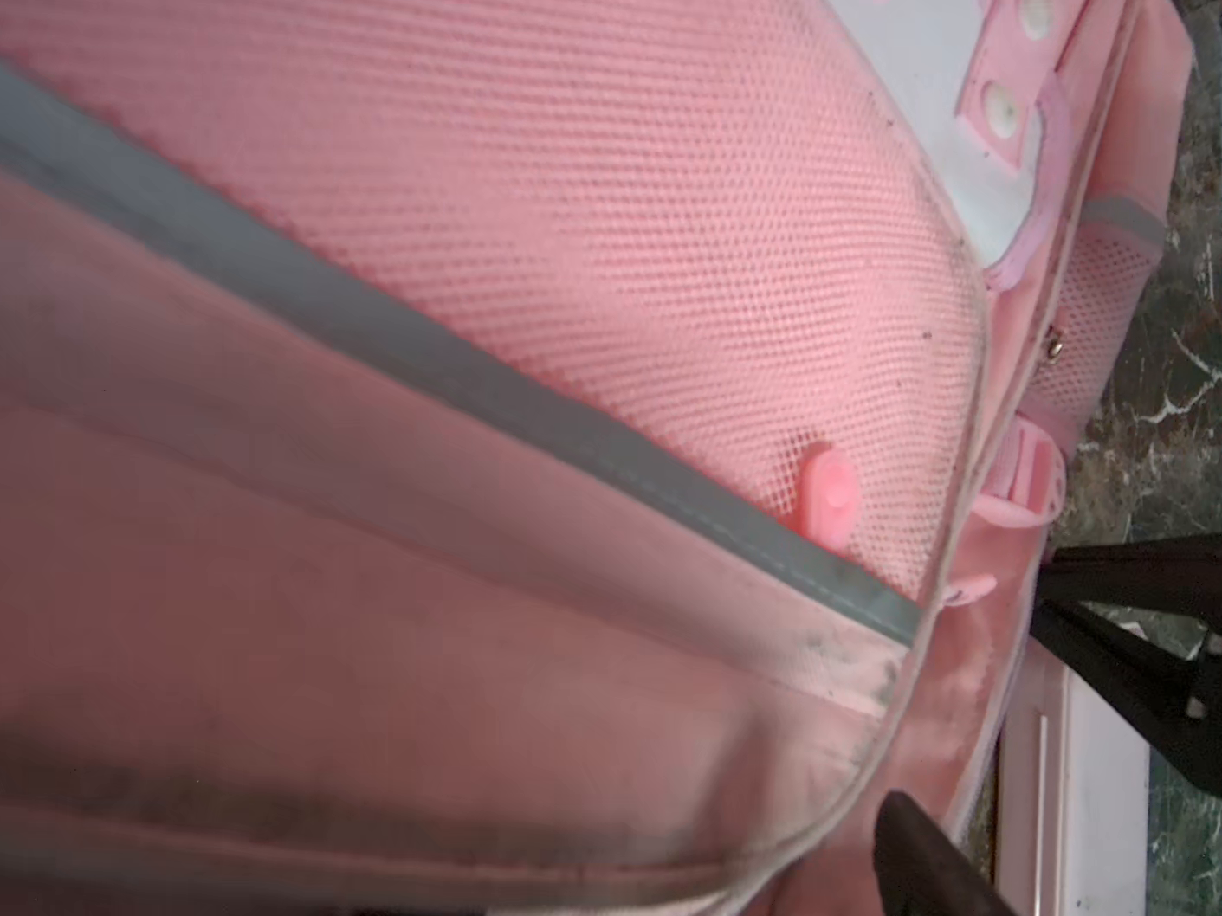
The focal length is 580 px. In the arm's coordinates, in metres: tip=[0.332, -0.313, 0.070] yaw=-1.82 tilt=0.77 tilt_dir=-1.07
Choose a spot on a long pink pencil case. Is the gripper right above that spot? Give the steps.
Long pink pencil case: at (481, 377)
Where the gripper would land: (671, 828)
Gap right in the image ≈ -0.032 m
Gap up in the image ≈ 0.063 m
Image right, in the arm's axes = (cos(yaw), sin(yaw)) = (cos(-1.82), sin(-1.82)) = (-0.247, -0.969)
Image up, in the arm's axes = (-sin(yaw), cos(yaw)) = (0.969, -0.247)
Move = gap right × image right + gap up × image up = -0.032 × (-0.247, -0.969) + 0.063 × (0.969, -0.247) = (0.069, 0.015) m
New position = tip + move = (0.332, -0.313) + (0.069, 0.015) = (0.401, -0.298) m
Length of the move = √(0.069² + 0.015²) = 0.071 m
Lined up (within 0.02 m)? 0.071 ≥ 0.02, so no
